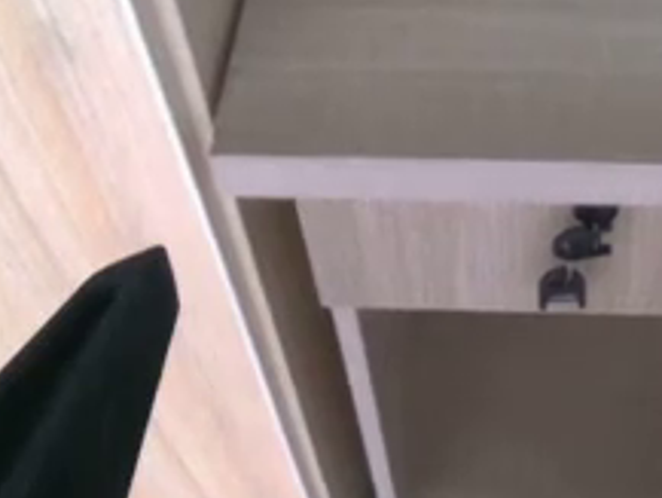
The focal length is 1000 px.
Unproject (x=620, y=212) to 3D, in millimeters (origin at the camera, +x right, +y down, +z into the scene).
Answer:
(141, -18, 482)

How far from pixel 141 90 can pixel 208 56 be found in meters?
0.044

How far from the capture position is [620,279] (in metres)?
0.527

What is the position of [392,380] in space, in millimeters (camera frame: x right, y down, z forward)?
(49, 104, 788)

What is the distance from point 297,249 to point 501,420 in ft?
1.514

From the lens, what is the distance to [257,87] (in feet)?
1.592

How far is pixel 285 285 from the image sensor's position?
2.070 feet

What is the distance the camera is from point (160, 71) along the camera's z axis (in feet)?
1.457

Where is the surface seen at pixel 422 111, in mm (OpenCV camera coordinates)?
(43, -62, 465)

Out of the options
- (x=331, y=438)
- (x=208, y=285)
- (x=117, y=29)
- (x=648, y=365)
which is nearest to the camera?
(x=117, y=29)

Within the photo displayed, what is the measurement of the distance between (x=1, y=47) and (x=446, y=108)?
189mm

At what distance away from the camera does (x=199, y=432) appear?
0.727 meters

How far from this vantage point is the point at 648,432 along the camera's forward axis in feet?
3.267

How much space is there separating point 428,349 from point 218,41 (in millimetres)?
638

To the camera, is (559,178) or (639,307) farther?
(639,307)

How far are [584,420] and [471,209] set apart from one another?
589mm

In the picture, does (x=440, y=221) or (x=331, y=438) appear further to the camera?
(x=331, y=438)

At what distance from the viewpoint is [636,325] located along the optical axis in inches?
42.04

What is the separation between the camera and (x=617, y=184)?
0.444m

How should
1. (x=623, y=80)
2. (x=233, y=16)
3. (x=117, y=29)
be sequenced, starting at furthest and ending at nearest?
(x=233, y=16) → (x=623, y=80) → (x=117, y=29)

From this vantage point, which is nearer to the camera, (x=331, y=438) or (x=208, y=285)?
(x=208, y=285)

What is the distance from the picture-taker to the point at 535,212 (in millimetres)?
486

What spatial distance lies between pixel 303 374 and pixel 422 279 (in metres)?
0.183
